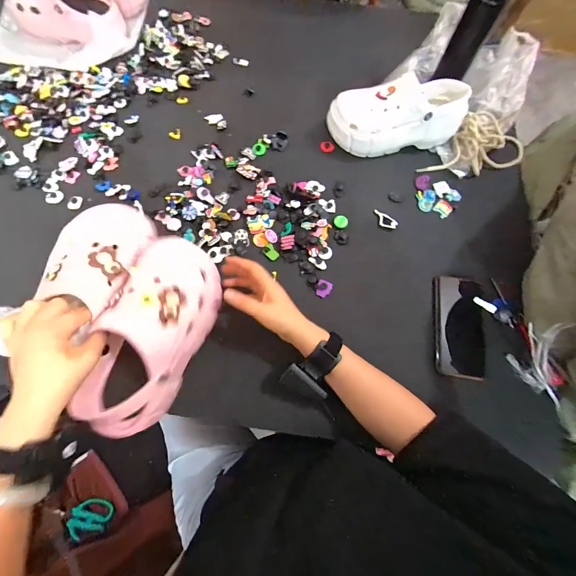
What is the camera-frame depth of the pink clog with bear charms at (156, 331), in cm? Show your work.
Edges: (196, 245), (96, 432)
Physical span parallel to the image plane ≈ 27.7 cm
Span in pixels = √((196 − 96)² + (432 − 245)²) = 212 px
Focal length ≈ 290 px
Distance = focal length × physical span / span in pixels = 290 × 27.7 / 212 = 37.9 cm
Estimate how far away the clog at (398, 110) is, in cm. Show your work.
Edges: (326, 124), (469, 103)
Physical span parallel to the image plane ≈ 26.7 cm
Span in pixels = √((469 − 326)² + (124 − 103)²) = 145 px
Distance = focal length × physical span / span in pixels = 290 × 26.7 / 145 = 53.4 cm
